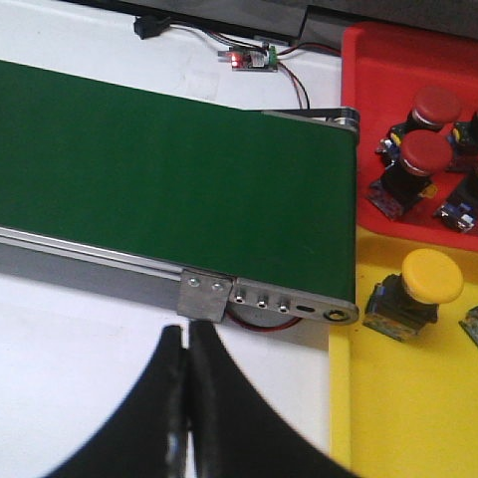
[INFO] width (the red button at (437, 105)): 4 centimeters
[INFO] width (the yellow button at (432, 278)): 4 centimeters
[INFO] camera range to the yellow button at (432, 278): 31 centimeters
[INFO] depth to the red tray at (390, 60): 52 centimeters
